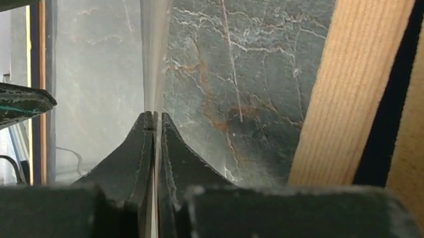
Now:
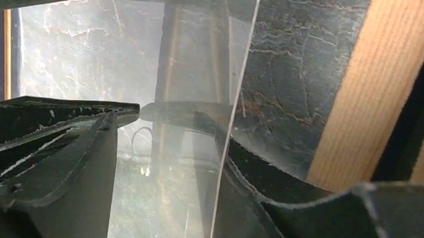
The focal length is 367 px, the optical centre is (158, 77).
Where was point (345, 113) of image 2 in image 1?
[321, 110]
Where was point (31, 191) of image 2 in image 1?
on the gripper
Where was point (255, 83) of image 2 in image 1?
[250, 84]
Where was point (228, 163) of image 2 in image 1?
on the gripper
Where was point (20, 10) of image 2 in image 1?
[55, 23]
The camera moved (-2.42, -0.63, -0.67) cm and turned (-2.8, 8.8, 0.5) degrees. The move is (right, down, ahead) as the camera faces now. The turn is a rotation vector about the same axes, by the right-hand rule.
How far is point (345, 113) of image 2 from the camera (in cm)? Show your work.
Match in image 1: (321, 110)
Lens distortion: small
Corrected for the turn = (321, 110) rotated by (2.8, -8.8, -0.5) degrees = (257, 90)
Parallax in x = 257 - 345 = -88 px
Pixels from centre = 257 - 158 = 99 px
Depth = (focal length · move right - pixels from centre · move ahead) / parallax = (367 · (-2.42) - 99 · (-0.67)) / (-88) = (-888.14 - (-66.33)) / (-88) = -821.81 / (-88) = 9.3 cm
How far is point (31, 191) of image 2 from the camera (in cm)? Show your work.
Match in image 1: it moves with the camera, so can't triangulate
Depth ≈ 7.1 cm
